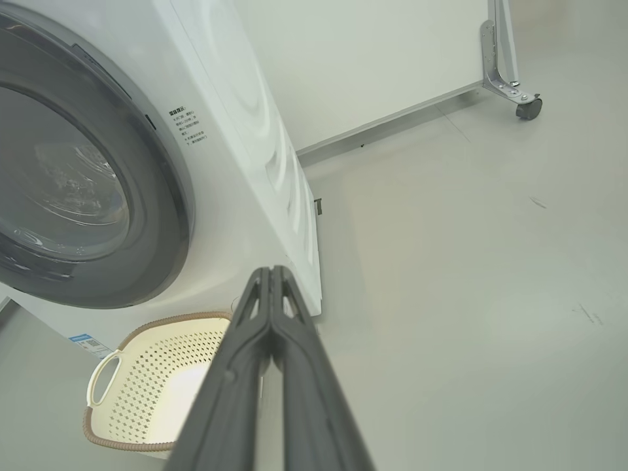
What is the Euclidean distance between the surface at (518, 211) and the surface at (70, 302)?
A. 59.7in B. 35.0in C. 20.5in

B.

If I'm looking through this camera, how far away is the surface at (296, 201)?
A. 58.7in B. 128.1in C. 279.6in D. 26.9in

D.

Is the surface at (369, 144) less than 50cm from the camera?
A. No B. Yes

A.

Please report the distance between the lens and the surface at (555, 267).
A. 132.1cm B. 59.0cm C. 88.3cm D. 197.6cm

B.

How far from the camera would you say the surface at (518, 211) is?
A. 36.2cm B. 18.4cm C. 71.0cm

C.

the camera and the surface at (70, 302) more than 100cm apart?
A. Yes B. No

B.

